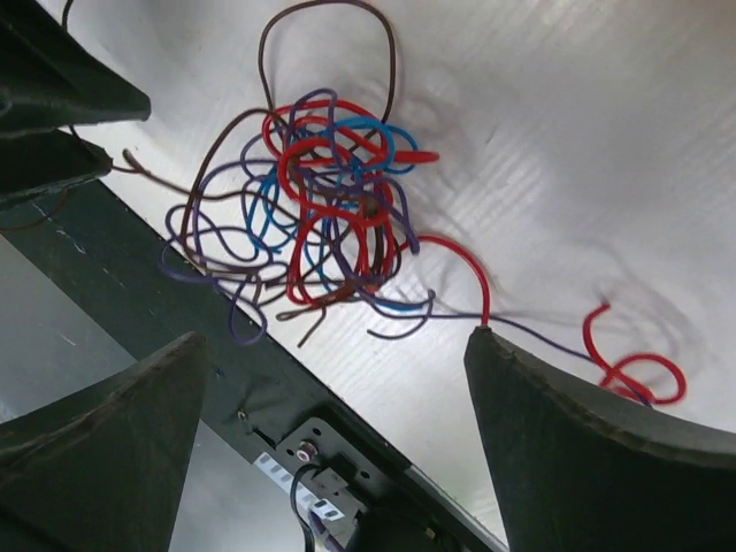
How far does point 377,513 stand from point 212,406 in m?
0.142

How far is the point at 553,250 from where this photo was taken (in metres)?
0.189

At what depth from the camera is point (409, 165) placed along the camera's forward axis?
19.2 centimetres

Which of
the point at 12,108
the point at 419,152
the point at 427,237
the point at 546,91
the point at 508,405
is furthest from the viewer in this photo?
the point at 427,237

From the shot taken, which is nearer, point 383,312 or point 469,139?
point 469,139

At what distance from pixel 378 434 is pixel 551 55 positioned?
21.8 cm

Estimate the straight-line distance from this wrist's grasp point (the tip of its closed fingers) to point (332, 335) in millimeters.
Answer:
115

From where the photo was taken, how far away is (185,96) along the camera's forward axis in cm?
22.5

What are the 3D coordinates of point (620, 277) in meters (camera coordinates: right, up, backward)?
(0.091, -0.001, -0.184)

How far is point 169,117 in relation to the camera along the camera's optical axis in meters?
0.236

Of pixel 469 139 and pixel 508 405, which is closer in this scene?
pixel 508 405

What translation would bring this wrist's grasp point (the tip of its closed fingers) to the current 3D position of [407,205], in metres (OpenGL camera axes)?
(0.027, 0.047, -0.056)

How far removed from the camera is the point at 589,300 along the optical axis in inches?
7.59

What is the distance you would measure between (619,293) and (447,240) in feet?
0.217

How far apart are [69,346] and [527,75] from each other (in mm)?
423

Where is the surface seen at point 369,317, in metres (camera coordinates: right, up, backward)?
(0.000, -0.021, -0.246)

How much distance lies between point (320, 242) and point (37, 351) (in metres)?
0.381

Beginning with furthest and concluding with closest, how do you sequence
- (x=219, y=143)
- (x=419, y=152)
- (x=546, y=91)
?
(x=219, y=143) → (x=419, y=152) → (x=546, y=91)

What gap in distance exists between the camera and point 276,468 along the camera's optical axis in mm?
363

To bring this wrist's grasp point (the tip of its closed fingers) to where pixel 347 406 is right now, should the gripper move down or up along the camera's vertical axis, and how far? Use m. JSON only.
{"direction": "down", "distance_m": 0.059}

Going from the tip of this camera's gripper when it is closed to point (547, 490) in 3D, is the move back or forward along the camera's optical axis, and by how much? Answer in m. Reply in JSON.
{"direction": "back", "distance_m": 0.056}

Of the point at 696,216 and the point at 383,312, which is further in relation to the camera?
the point at 383,312

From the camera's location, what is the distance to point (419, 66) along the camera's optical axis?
0.577 feet

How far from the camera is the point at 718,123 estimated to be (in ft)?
0.489

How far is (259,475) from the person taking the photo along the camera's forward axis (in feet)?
1.237

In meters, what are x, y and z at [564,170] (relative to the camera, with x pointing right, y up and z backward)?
(0.067, 0.036, -0.173)

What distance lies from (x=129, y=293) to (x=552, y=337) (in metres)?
0.271
